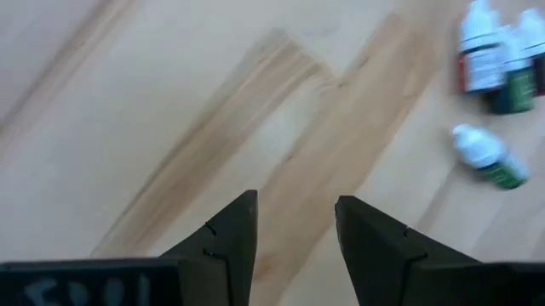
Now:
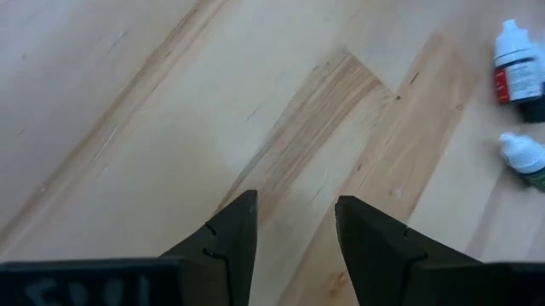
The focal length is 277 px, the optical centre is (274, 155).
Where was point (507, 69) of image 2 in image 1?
[469, 55]
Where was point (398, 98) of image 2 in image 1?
[340, 86]
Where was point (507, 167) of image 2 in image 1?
[458, 161]
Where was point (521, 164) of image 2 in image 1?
[470, 159]
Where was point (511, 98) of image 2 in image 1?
[468, 88]
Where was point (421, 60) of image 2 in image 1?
[373, 44]
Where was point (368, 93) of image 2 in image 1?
[306, 80]
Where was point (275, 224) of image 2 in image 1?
[199, 210]
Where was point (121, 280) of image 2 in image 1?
on the gripper
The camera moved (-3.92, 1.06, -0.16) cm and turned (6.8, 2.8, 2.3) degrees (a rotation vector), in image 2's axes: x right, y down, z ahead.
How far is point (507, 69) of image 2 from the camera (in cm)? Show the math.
In image 1: (469, 55)
Lens distortion: small
Without the rotation = (469, 55) rotated by (-6.8, -2.8, -2.3) degrees = (440, 86)
Shift in x = 440 - 507 = -67 px
Pixels from centre = 440 - 274 = 166 px
Depth = (focal length · move right - pixels from centre · move ahead) / shift = (277 · (-3.92) - 166 · (-0.16)) / (-67) = (-1085.84 - (-26.56)) / (-67) = -1059.28 / (-67) = 15.8 cm
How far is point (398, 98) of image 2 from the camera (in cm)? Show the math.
In image 1: (340, 86)
Lens distortion: small
Without the rotation = (340, 86) rotated by (-6.8, -2.8, -2.3) degrees = (322, 118)
Shift in x = 322 - 398 = -76 px
Pixels from centre = 322 - 274 = 48 px
Depth = (focal length · move right - pixels from centre · move ahead) / shift = (277 · (-3.92) - 48 · (-0.16)) / (-76) = (-1085.84 - (-7.68)) / (-76) = -1078.16 / (-76) = 14.2 cm
